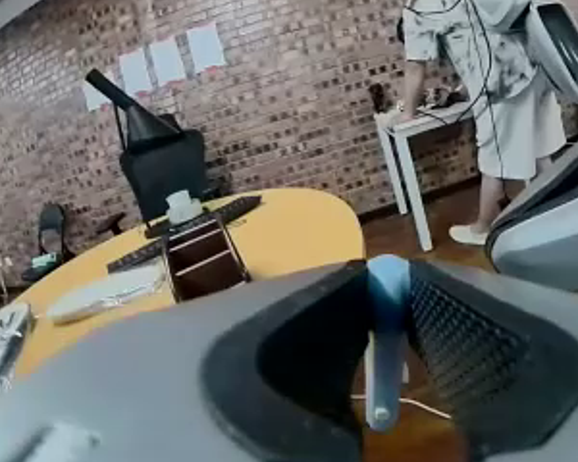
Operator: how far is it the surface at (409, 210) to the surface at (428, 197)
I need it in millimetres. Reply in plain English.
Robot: The surface at (428, 197) lies at a distance from the surface at (409, 210) of about 183 mm.
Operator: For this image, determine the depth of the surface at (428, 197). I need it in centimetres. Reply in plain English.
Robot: Measured from the camera, the surface at (428, 197) is 199.1 cm away.
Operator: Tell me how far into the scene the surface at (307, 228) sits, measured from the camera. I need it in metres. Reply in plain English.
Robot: The camera is separated from the surface at (307, 228) by 0.654 m.
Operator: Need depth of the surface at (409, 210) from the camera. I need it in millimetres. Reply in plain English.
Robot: Along the camera's viewing axis, the surface at (409, 210) is 2014 mm out.
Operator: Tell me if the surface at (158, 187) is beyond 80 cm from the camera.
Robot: yes
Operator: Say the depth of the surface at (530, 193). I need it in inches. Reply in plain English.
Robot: The surface at (530, 193) has a depth from the camera of 3.4 in.
